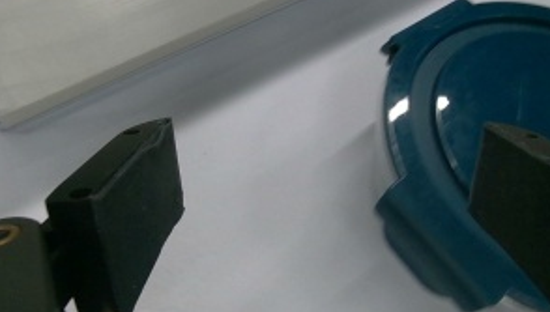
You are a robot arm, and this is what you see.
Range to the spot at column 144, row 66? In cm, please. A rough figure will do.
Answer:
That's 24 cm.
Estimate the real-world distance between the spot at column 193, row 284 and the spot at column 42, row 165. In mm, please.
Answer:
It's about 100 mm.
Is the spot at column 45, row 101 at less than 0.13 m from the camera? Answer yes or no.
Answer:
no
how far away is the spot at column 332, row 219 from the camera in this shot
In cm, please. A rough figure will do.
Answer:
Its depth is about 21 cm.
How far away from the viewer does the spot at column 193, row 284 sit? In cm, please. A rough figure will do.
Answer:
I'd estimate 19 cm.
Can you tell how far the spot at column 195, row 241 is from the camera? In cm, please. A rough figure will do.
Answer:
That's 20 cm.
